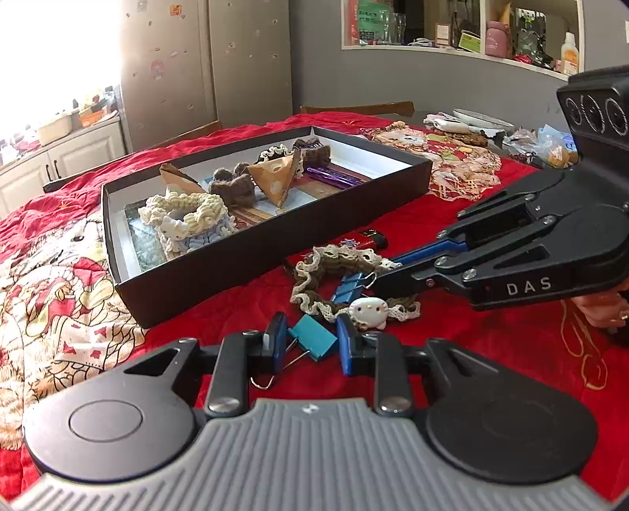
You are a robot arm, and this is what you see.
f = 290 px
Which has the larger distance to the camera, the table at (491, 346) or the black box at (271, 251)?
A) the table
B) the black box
B)

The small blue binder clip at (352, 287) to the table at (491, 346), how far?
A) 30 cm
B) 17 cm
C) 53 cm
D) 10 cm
D)

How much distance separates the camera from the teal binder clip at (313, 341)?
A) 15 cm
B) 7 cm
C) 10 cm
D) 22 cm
A)

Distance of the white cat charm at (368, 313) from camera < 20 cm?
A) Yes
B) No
A)

